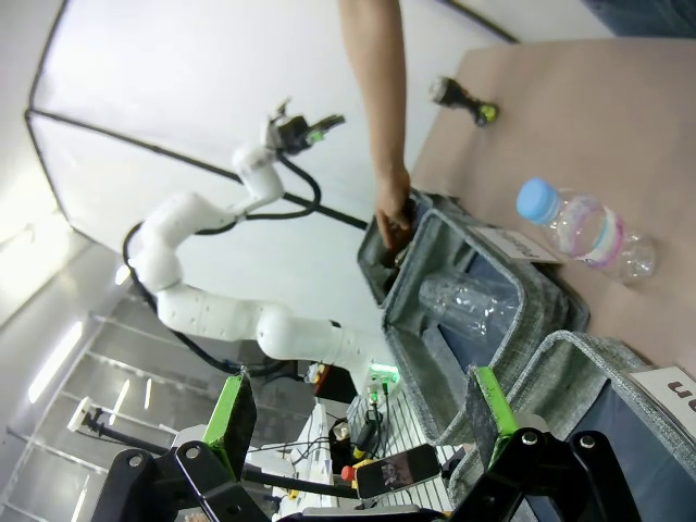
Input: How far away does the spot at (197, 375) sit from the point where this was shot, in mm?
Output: 4102 millimetres
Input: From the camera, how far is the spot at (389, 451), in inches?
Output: 36.0 inches
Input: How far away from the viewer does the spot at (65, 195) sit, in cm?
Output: 160.7 centimetres
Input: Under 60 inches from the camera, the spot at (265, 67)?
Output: yes
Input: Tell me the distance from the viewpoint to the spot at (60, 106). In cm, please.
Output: 121.6 centimetres
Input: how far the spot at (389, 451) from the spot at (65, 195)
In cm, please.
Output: 186.5 centimetres
